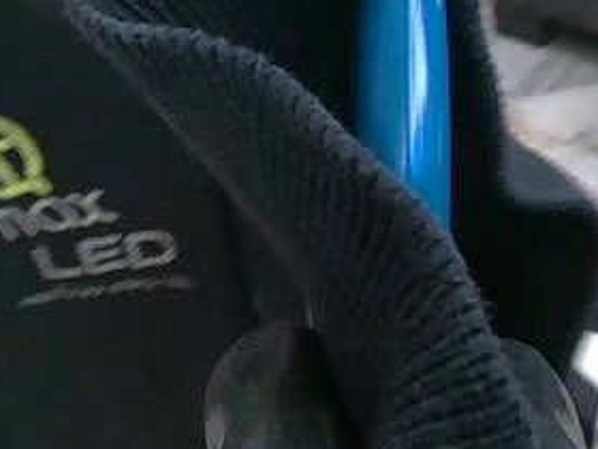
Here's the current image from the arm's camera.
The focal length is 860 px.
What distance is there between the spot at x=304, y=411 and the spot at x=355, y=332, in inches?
About 0.3 inches
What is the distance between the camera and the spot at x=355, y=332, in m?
About 0.068 meters
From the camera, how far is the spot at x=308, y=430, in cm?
About 6.4 centimeters
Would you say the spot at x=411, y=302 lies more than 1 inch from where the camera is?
Yes
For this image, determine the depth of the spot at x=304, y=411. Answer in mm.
About 66 millimeters
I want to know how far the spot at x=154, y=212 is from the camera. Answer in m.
About 0.540 meters
